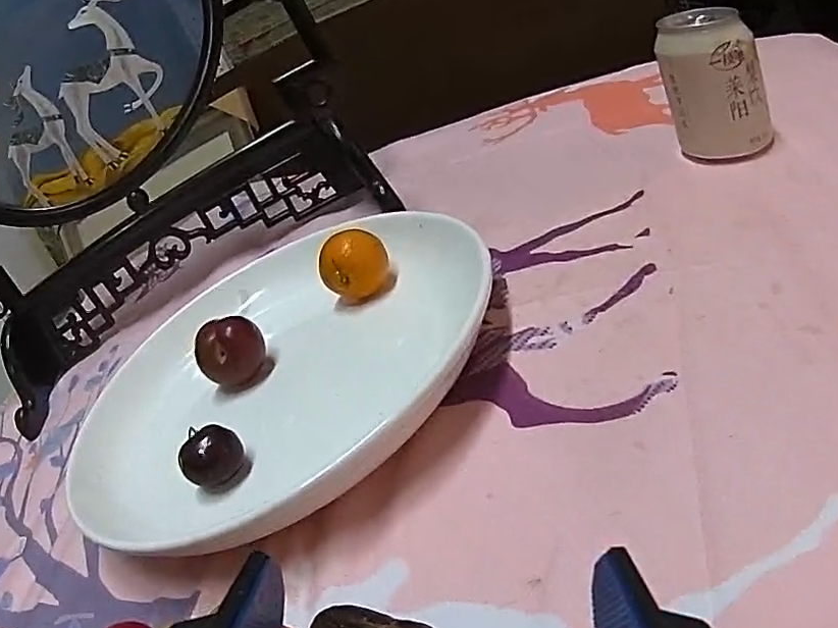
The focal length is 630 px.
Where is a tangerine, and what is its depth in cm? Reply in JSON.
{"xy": [351, 259], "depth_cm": 34.4}
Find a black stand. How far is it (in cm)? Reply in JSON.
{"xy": [306, 167], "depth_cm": 50.3}
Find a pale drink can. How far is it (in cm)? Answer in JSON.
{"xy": [708, 61], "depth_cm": 29.8}
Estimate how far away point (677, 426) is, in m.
0.212
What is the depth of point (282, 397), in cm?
32.6
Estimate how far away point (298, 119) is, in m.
0.478
